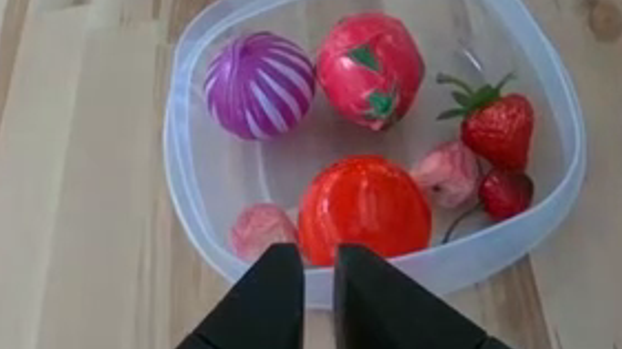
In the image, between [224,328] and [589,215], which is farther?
[589,215]

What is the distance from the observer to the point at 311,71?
331 millimetres

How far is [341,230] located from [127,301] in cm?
11.1

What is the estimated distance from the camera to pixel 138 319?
12.71 inches

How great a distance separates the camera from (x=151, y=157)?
1.215 feet

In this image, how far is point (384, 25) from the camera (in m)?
0.320

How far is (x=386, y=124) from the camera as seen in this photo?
32.5cm

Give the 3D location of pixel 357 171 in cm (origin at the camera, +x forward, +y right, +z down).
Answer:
(29.9, 1.9, -0.2)

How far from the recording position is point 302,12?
0.412m

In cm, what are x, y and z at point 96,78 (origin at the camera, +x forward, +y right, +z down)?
(40.6, -12.4, -5.6)

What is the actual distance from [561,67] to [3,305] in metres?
0.296

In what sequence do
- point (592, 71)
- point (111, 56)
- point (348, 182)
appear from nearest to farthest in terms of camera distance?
1. point (348, 182)
2. point (592, 71)
3. point (111, 56)

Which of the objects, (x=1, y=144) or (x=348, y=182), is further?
(x=1, y=144)

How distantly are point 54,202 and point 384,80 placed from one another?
181mm

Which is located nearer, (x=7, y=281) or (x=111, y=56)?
(x=7, y=281)

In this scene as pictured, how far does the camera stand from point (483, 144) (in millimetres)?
321

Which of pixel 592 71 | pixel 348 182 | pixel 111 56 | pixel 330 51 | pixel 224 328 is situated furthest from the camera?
pixel 111 56

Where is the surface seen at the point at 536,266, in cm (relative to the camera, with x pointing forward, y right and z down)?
(31.2, 9.5, 3.9)

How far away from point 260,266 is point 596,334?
0.236 m

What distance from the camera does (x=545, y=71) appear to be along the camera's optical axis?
14.36 inches

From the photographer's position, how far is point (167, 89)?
0.395m

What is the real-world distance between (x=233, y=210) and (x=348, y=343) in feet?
0.844

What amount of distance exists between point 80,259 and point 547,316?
0.701ft
